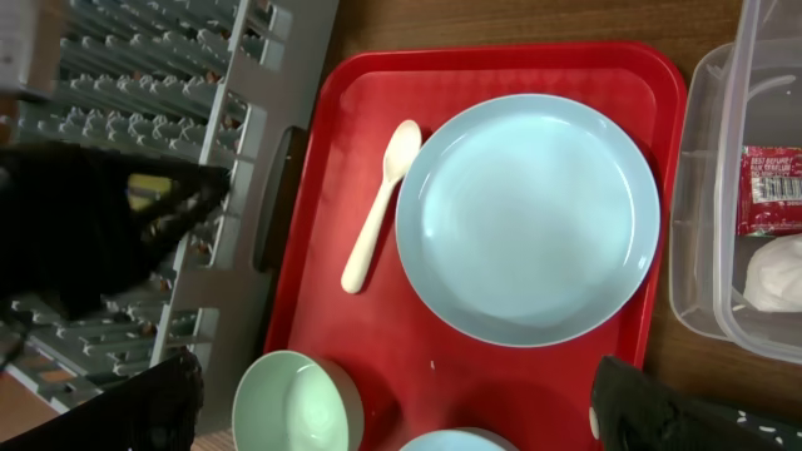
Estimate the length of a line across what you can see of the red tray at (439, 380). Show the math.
True span ≈ 29.8 cm
Opposite edges: (294, 210), (658, 274)
Apparent span = √((658 - 294)² + (274 - 210)²) = 370 px
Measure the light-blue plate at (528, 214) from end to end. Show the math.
True span ≈ 18.5 cm
Opposite edges: (396, 221), (658, 221)
Apparent span = 658 - 396 = 262 px
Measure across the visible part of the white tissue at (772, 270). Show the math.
True span ≈ 3.8 cm
Opposite edges: (772, 241), (772, 311)
Apparent span = 311 - 241 = 70 px
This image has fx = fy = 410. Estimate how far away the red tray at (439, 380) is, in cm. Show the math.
Depth = focal length · true span / apparent span = 410 · 29.8 / 370 = 33.0 cm
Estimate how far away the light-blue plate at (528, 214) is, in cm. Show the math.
Depth = focal length · true span / apparent span = 410 · 18.5 / 262 = 29.0 cm
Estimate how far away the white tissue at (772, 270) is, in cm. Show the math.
Depth = focal length · true span / apparent span = 410 · 3.8 / 70 = 22.3 cm
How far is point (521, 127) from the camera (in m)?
0.314
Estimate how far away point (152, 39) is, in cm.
46.5
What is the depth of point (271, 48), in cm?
36.7
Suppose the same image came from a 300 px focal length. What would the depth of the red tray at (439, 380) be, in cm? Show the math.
Depth = focal length · true span / apparent span = 300 · 29.8 / 370 = 24.2 cm
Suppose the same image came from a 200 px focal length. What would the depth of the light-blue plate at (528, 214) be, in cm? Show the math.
Depth = focal length · true span / apparent span = 200 · 18.5 / 262 = 14.1 cm
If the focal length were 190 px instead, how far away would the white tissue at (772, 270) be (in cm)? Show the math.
Depth = focal length · true span / apparent span = 190 · 3.8 / 70 = 10.3 cm
